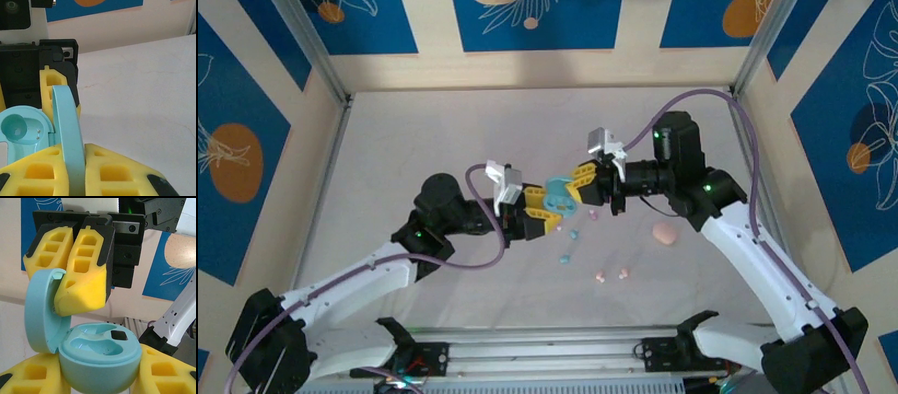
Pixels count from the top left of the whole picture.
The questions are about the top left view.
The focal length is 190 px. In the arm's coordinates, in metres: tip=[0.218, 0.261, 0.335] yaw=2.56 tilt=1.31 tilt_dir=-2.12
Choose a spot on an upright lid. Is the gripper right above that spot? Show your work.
Upright lid: pixel (69, 143)
Spot straight below the gripper: (77, 153)
Gap right in the image ≈ -0.002 m
Gap up in the image ≈ -0.008 m (measured in the arm's xy plane; from this camera angle, the point appears above the landing spot)
Image right, in the arm's axes = (cos(yaw), sin(yaw)) = (cos(2.56), sin(2.56)) = (-0.836, 0.549)
Image up, in the arm's axes = (-sin(yaw), cos(yaw)) = (-0.549, -0.836)
Move = gap right · image right + gap up · image up = -0.002 · (-0.836, 0.549) + (-0.008) · (-0.549, -0.836) = (0.006, 0.006) m
New position = tip + move = (0.218, 0.261) + (0.006, 0.006) = (0.224, 0.267) m
Distance to move = √(0.006² + 0.006²) = 0.008 m
Lined up (within 0.02 m)? 0.008 < 0.02, so yes
